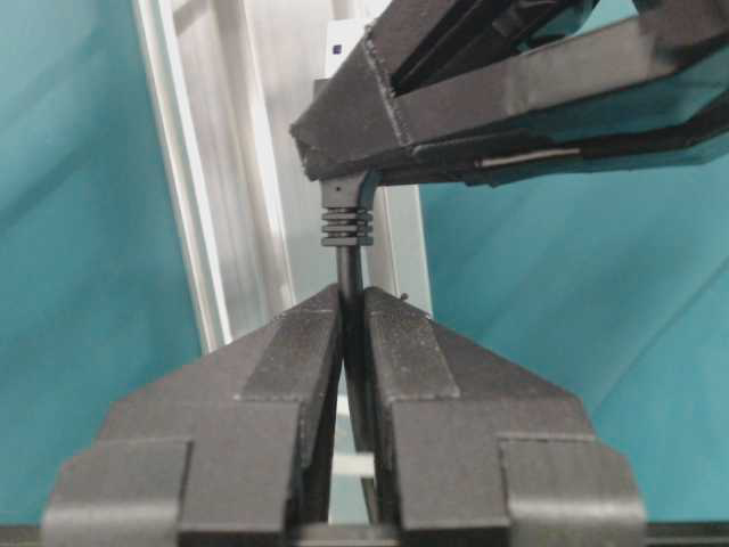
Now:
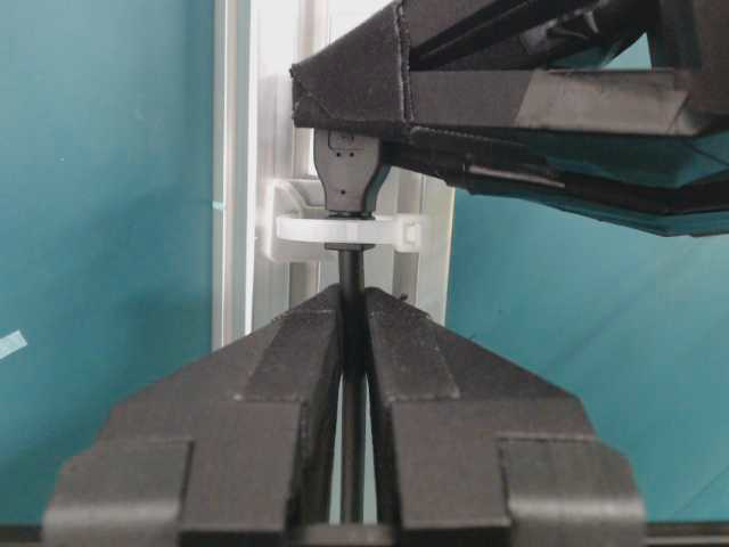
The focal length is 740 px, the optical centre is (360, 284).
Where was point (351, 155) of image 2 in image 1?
moved
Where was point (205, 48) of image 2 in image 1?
out of view
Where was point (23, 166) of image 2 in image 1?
out of view
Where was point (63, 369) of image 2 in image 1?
out of view
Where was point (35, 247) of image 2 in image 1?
out of view
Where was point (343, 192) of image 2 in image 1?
moved
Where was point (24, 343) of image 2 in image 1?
out of view
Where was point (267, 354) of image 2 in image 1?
on the gripper
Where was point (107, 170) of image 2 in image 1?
out of view
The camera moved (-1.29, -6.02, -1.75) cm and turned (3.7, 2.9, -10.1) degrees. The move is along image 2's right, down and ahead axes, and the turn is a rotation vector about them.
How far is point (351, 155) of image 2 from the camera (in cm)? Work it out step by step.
Same point in image 1: it moved, so can't triangulate
Depth ≈ 15.4 cm
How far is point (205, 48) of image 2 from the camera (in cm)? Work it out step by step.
Same point in image 1: out of view, so can't triangulate
Depth ≈ 18.3 cm
